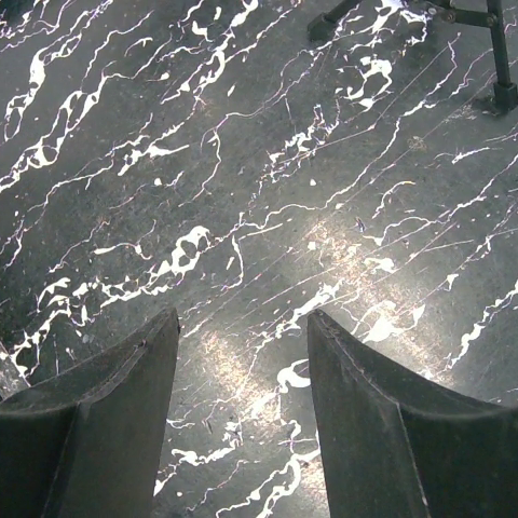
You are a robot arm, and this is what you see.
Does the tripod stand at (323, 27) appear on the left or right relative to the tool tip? Hmm, right.
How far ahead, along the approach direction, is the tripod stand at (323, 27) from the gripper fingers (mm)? 264 millimetres from the fingertips.
